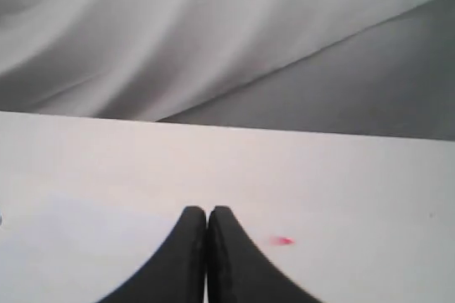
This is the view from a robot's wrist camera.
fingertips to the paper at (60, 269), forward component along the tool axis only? 30.4cm
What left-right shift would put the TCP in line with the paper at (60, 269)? 16.2cm left
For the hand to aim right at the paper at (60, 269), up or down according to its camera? down
